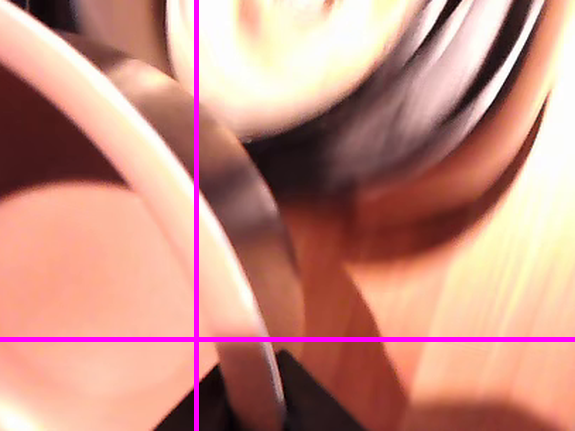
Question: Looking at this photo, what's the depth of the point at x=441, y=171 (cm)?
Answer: 38.2 cm.

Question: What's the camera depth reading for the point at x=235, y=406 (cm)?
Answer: 10.6 cm.

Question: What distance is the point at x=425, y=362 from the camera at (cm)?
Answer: 38.5 cm.

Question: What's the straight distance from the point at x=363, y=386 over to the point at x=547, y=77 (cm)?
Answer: 20.5 cm.

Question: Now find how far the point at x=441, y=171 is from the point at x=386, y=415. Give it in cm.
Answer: 14.9 cm.

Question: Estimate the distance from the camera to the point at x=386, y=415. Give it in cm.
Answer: 39.1 cm.

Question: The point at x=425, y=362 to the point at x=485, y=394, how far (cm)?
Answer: 3.6 cm.

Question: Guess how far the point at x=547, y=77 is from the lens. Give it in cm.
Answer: 36.2 cm.

